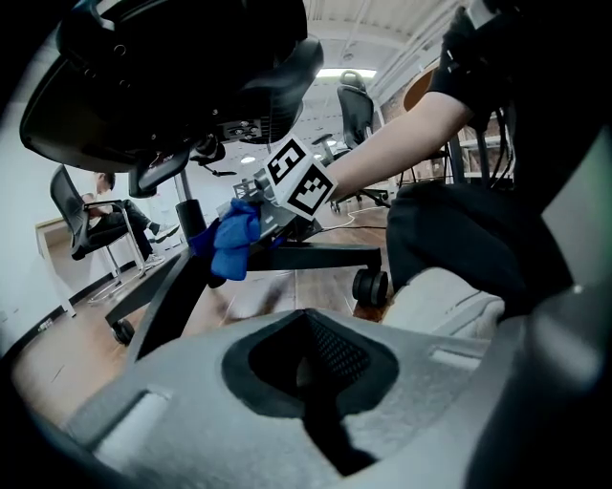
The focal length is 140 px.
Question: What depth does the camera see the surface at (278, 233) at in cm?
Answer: 20.6

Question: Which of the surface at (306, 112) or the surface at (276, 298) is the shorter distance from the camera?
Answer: surface at (276, 298)

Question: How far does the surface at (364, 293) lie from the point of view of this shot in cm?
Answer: 19.8

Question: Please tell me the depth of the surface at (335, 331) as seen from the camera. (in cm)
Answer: 7.4

